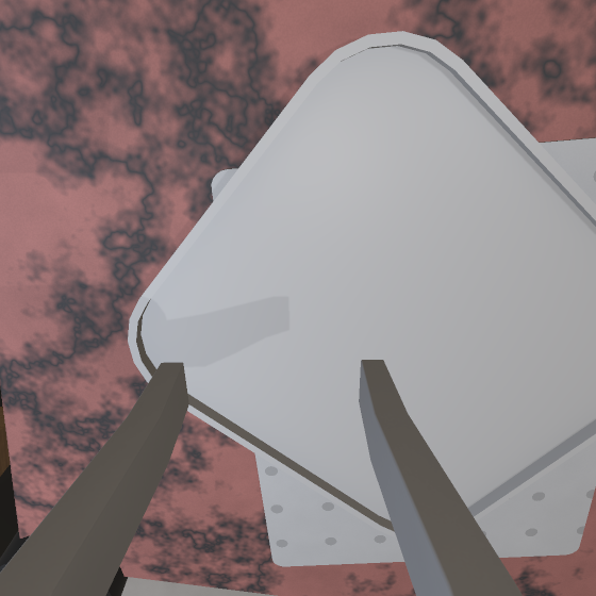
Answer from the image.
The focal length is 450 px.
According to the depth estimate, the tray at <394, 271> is 22 cm from the camera.
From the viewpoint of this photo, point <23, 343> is 25 cm away.
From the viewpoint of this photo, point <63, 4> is 18 cm away.
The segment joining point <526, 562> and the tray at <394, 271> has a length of 25 cm.
